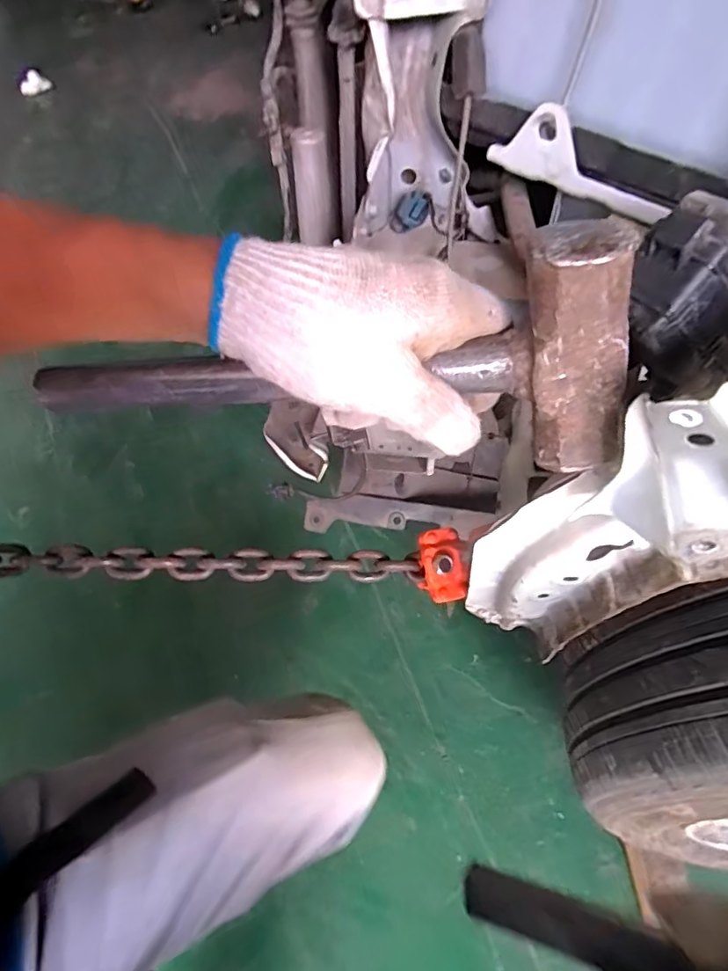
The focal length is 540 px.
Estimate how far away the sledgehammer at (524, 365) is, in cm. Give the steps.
Opposite edges: (33, 379), (619, 439)
Actual span parallel to the image plane ≈ 29.5 cm
Span in the image = √((619 − 33)² + (439 − 379)²) = 589 px
Distance = focal length × actual span / span in the image = 540 × 29.5 / 589 = 27.0 cm
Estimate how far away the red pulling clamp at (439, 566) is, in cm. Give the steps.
Opposite edges: (441, 527), (444, 604)
Actual span parallel to the image plane ≈ 6.5 cm
Span in the image = √((444 − 441)² + (604 − 527)²) = 77 px
Distance = focal length × actual span / span in the image = 540 × 6.5 / 77 = 45.6 cm
